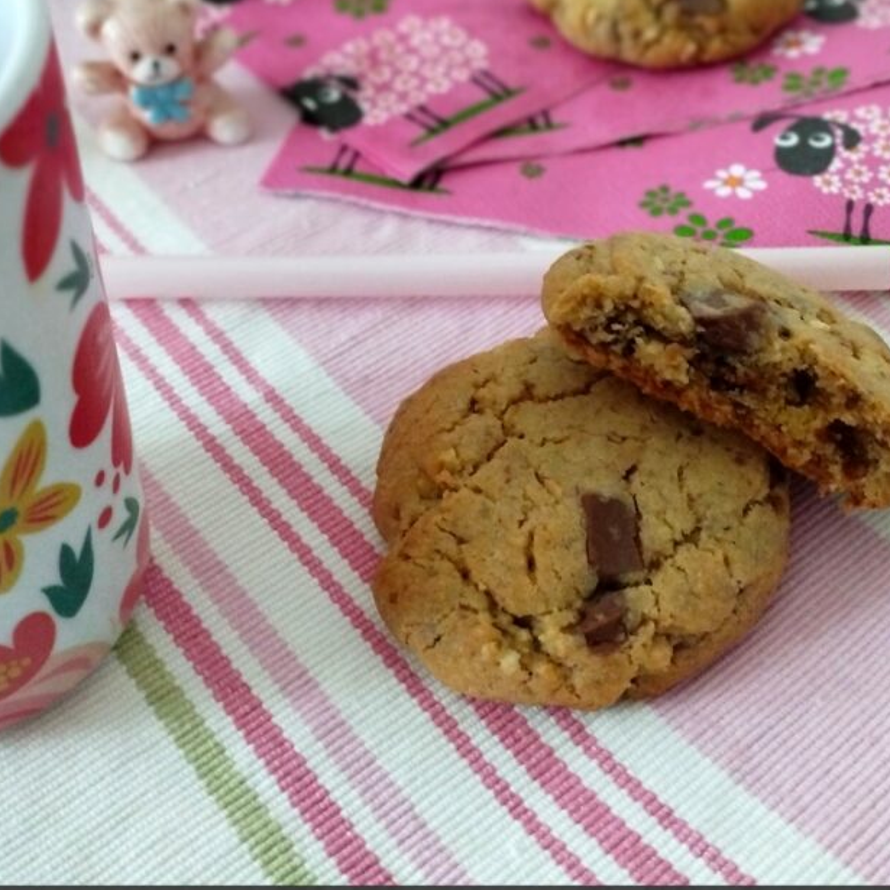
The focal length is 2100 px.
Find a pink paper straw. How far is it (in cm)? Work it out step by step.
Location: (433, 275)
Endpoints: (107, 275), (889, 269)
Span in pixels = √((889 − 107)² + (275 − 269)²) = 782 px
Real span ≈ 15.3 cm
Distance from the camera = focal length × real span / span in pixels = 2100 × 15.3 / 782 = 41.1 cm
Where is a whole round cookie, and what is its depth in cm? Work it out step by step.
Location: (569, 530)
Endpoints: (376, 492), (779, 575)
Span in pixels = √((779 − 376)² + (575 − 492)²) = 411 px
Real span ≈ 6.7 cm
Distance from the camera = focal length × real span / span in pixels = 2100 × 6.7 / 411 = 34.2 cm
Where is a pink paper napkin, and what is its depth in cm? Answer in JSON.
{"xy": [825, 180], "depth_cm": 42.5}
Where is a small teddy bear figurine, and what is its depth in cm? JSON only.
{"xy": [158, 70], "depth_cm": 43.9}
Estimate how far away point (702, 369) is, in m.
0.340
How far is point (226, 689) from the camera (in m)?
0.348
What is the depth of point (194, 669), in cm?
35.1
